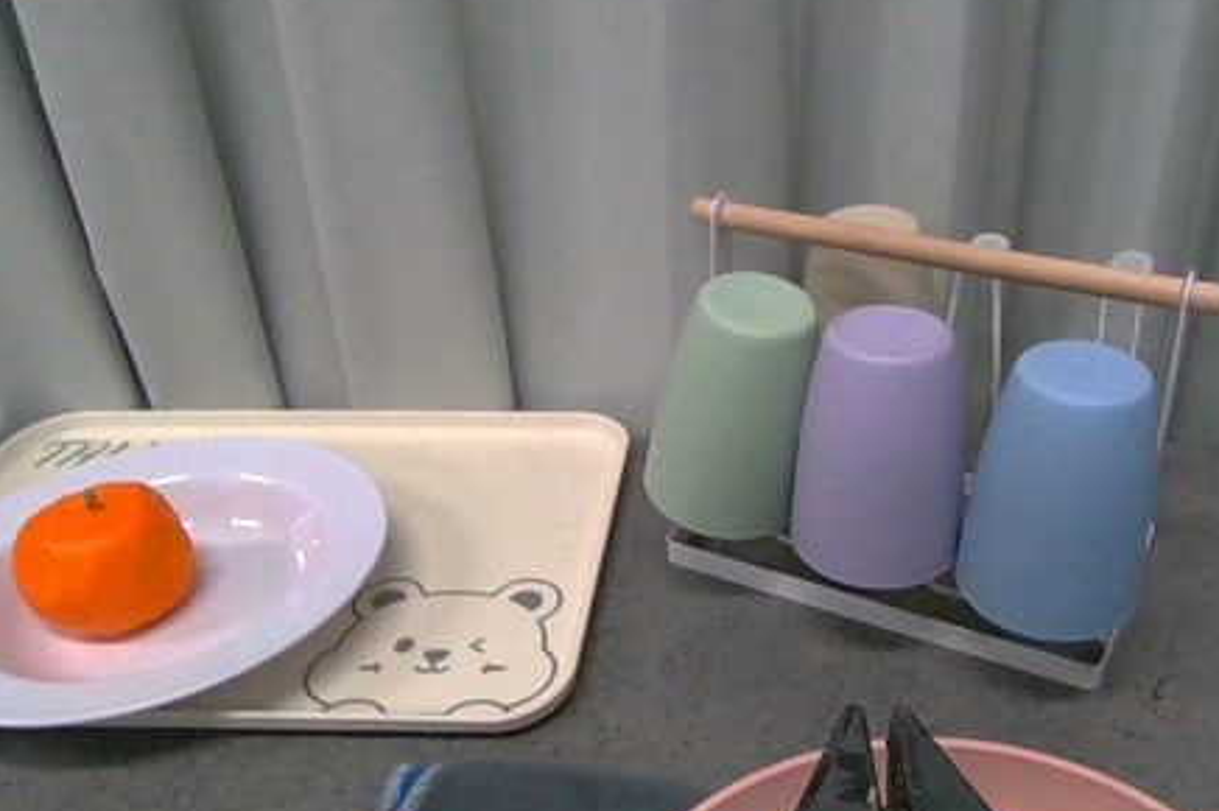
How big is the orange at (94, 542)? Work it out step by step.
True size ≈ 7.2 cm
Endpoints: (73, 492), (132, 631)
Apparent size = √((132 - 73)² + (631 - 492)²) = 151 px
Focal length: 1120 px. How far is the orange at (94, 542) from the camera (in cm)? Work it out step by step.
Distance from the camera = focal length × true size / apparent size = 1120 × 7.2 / 151 = 53.4 cm
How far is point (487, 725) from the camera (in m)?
0.482
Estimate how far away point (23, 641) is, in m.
0.524
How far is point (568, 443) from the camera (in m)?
0.699
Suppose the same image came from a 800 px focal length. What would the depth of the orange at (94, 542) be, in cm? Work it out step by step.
Distance from the camera = focal length × true size / apparent size = 800 × 7.2 / 151 = 38.1 cm
